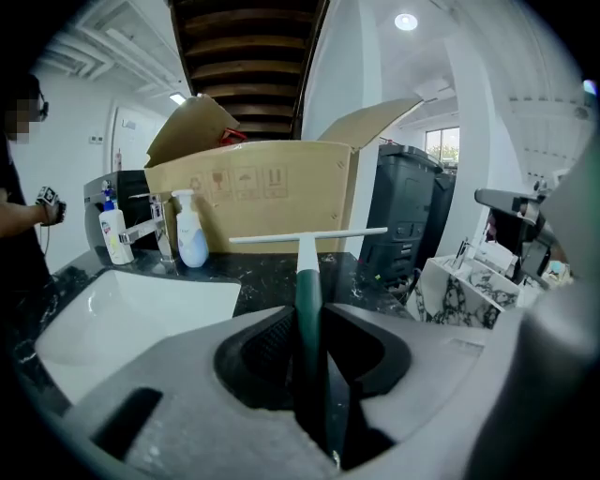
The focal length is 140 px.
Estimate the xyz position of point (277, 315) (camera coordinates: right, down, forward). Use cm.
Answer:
(-1.9, 5.4, 9.0)

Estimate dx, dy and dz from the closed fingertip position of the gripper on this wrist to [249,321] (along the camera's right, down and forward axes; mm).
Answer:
(-43, -1, -31)

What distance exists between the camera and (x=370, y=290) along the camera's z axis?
0.844 feet

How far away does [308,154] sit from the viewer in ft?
0.84

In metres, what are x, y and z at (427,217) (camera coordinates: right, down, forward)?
(0.866, -0.148, 0.814)

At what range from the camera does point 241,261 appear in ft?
1.07

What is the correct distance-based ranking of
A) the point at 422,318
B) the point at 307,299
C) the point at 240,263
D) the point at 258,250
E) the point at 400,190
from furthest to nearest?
the point at 400,190 > the point at 422,318 > the point at 258,250 > the point at 240,263 > the point at 307,299

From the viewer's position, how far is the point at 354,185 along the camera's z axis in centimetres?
56.8

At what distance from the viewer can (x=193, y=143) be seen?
0.36 metres

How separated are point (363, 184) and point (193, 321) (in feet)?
2.25

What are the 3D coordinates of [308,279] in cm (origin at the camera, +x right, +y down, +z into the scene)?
(0.4, 3.6, 11.8)

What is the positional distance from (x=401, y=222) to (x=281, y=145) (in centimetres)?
81.8

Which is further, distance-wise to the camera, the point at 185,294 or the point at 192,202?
the point at 192,202

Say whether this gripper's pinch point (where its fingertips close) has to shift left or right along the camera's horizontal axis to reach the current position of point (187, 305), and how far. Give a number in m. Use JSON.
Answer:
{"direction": "left", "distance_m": 0.207}

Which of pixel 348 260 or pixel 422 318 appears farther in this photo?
pixel 422 318

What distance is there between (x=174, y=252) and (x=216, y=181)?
20.6cm

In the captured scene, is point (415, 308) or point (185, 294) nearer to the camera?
point (185, 294)

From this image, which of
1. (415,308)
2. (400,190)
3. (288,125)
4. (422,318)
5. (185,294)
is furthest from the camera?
(288,125)

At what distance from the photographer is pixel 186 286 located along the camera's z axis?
0.23 m

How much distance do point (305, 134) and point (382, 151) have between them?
4.334 ft

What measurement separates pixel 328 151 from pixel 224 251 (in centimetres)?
35.2

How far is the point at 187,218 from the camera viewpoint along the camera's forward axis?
239 mm

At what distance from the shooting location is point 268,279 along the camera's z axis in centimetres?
27.2

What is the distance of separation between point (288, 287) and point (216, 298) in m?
0.13

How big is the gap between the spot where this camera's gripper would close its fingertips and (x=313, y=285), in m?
0.01

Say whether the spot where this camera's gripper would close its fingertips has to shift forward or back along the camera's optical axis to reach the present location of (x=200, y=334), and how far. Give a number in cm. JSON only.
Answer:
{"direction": "back", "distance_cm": 5.2}

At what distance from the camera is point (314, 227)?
1.154 ft
